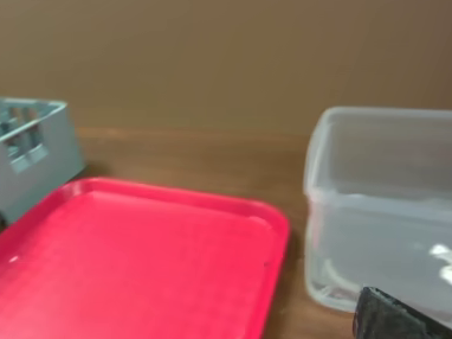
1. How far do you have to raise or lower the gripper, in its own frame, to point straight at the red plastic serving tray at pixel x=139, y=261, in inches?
7.0 inches down.
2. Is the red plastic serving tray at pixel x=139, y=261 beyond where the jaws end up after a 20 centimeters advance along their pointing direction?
Yes.
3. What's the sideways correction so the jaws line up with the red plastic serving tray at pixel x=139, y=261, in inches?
1.3 inches to the left.
